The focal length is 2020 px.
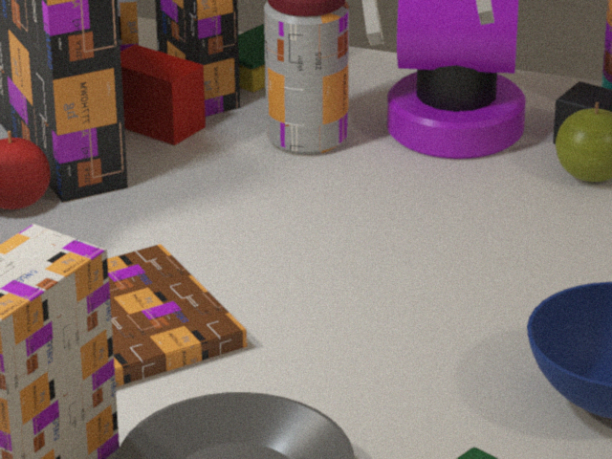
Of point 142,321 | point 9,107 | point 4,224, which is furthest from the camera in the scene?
point 9,107

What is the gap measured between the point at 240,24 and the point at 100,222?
2528mm

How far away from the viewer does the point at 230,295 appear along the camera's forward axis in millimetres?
1552

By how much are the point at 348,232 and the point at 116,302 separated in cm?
22.0

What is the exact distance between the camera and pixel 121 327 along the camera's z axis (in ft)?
4.870

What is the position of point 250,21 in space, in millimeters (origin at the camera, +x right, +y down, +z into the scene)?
(-115, -428, 4157)

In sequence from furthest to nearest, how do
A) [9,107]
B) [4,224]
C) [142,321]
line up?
[9,107]
[4,224]
[142,321]

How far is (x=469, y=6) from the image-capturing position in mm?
1695

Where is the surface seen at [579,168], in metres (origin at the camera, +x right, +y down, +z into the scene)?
(0.228, -0.051, 1.682)

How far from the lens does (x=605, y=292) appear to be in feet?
4.807

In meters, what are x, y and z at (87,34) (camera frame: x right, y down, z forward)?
(-0.175, -0.156, 1.619)

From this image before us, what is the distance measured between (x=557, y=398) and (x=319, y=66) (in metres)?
0.414

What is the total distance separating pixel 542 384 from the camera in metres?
1.443

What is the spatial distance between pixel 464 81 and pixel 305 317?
316mm

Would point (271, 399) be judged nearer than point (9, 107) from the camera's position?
Yes

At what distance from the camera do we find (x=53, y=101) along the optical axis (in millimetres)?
1638

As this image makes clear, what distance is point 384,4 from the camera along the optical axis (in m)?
4.230

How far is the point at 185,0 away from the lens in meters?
1.780

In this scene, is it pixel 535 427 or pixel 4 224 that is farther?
pixel 4 224

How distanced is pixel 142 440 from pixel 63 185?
375mm

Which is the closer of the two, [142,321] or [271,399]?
[271,399]

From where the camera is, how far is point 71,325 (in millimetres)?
1276

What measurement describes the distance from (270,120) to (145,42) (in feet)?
0.842
